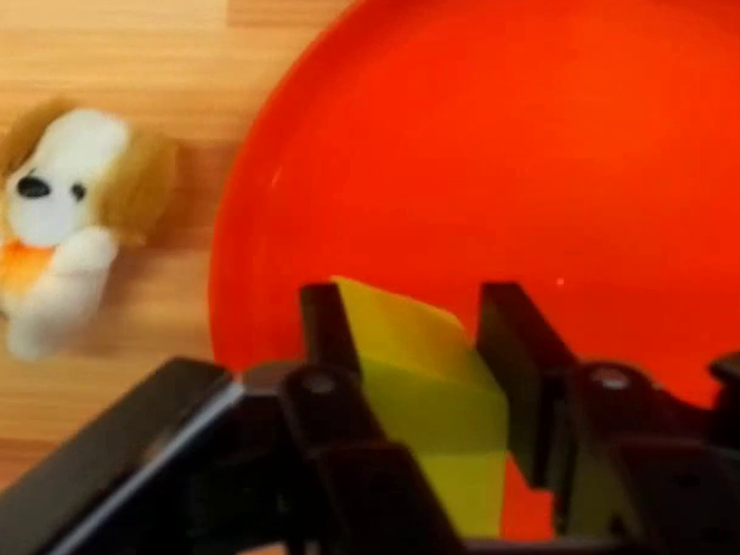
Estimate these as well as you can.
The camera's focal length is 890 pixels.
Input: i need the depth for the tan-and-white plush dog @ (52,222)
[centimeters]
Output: 21.3 cm
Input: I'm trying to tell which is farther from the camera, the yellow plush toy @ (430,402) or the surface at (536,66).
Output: The surface at (536,66)
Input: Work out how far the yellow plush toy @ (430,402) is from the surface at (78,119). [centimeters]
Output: 12.3 cm
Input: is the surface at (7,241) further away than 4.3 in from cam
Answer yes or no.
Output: Yes
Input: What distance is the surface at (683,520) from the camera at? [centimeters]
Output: 9.2 cm
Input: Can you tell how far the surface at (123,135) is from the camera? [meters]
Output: 0.223 m
